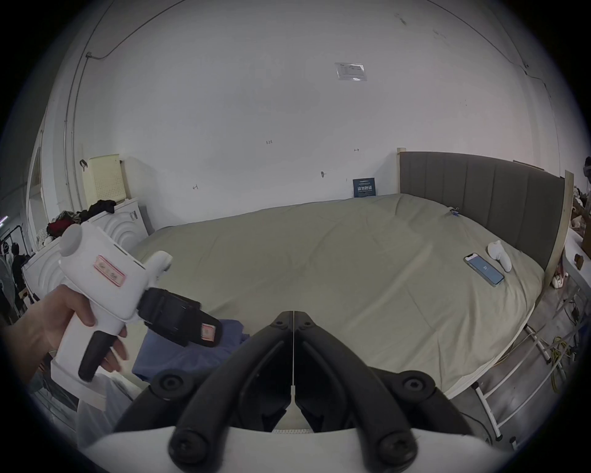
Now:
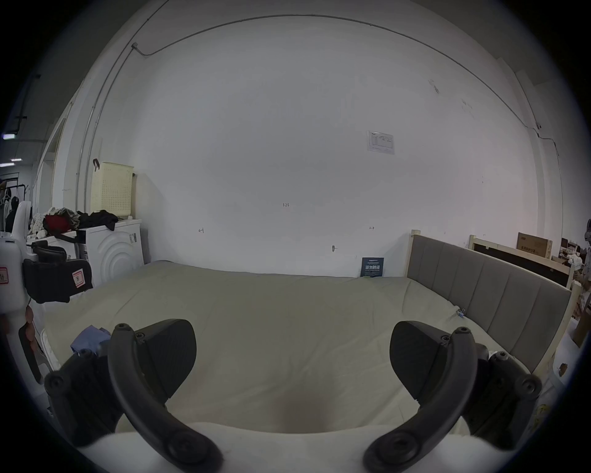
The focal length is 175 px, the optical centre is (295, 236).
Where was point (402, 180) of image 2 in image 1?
[379, 103]
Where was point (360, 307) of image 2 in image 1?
[354, 215]
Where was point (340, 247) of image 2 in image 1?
[329, 172]
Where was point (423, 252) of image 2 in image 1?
[410, 165]
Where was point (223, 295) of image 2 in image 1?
[224, 231]
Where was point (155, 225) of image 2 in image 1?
[152, 198]
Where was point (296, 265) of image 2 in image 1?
[290, 196]
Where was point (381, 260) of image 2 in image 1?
[372, 180]
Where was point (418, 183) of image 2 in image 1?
[396, 104]
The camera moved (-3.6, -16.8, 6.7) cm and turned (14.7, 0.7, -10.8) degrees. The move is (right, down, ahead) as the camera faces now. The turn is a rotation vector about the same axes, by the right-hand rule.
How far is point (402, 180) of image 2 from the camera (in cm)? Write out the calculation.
Match in image 1: (379, 103)
Lens distortion: too large to triangulate
Depth by eye ≈ 109.7 cm
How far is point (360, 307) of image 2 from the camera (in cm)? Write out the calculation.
Match in image 1: (354, 215)
Lens distortion: too large to triangulate
Depth by eye ≈ 72.8 cm
